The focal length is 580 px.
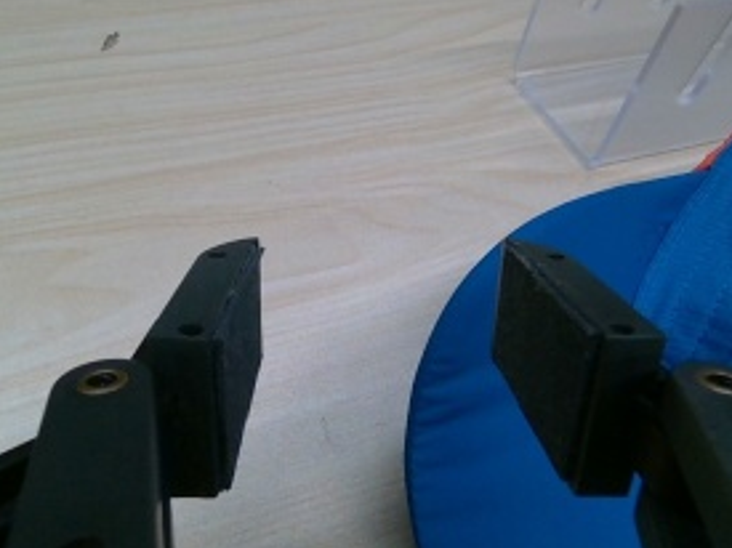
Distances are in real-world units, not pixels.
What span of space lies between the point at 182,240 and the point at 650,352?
15.1 cm

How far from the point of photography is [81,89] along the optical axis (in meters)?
0.233

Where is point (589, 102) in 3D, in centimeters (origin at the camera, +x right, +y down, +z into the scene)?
(10.0, -7.7, 26.4)

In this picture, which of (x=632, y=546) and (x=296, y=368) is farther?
(x=296, y=368)

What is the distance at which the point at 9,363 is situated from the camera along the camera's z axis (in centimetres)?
15.6

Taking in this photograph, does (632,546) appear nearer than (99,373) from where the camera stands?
No

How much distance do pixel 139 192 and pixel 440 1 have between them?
0.198m

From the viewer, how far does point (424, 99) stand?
254 millimetres

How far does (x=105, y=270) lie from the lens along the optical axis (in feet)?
0.588

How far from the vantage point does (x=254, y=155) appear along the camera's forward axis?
0.722 ft

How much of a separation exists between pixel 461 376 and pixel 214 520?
0.070 meters

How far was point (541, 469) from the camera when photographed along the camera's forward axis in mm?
139

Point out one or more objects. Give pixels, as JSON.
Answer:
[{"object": "clear plastic rack", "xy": [698, 49]}]

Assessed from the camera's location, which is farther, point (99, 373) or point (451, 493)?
point (451, 493)

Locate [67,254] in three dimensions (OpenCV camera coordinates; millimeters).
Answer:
(-96, -6, 182)

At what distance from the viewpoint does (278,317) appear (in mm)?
176

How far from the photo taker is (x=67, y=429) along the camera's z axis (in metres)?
0.062

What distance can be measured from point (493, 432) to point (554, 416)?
5.2cm
